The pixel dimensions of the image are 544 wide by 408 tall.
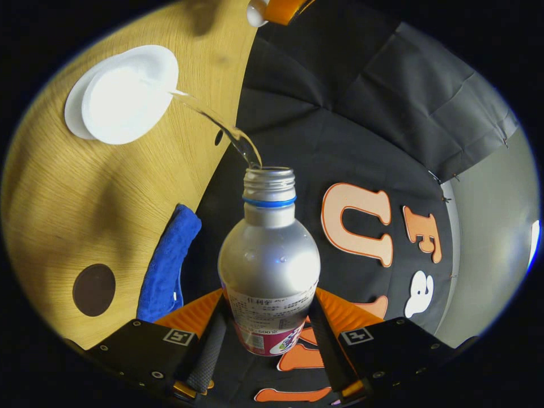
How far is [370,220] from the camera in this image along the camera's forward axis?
47.2 centimetres

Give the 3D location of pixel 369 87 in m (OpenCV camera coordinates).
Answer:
(0.412, -0.556, 0.526)

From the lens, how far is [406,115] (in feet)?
1.81

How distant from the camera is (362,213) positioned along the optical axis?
0.47m

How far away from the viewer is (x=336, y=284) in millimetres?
432

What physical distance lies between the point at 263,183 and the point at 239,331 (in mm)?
128

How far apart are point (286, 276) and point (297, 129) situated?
1.737 feet

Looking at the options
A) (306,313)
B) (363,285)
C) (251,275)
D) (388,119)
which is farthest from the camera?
(388,119)

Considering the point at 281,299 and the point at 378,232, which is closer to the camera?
the point at 281,299

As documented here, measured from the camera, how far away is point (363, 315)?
80mm

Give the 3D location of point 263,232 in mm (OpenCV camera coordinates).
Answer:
(-4, 16, 89)

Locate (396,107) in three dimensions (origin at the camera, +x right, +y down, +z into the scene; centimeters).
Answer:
(54.7, -47.9, 54.3)

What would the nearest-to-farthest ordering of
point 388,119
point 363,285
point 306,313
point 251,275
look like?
point 251,275 < point 306,313 < point 363,285 < point 388,119

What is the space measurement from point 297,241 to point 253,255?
24 mm

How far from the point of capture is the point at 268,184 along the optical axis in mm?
85

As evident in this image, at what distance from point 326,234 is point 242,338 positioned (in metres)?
0.38

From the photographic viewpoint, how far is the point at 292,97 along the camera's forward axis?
530mm

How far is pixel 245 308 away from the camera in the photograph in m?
0.09

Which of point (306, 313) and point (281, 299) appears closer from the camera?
point (281, 299)

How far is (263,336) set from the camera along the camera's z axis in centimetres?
9.7

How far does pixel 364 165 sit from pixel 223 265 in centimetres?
54.3

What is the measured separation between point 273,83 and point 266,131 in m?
0.25

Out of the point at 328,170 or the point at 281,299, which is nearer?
the point at 281,299
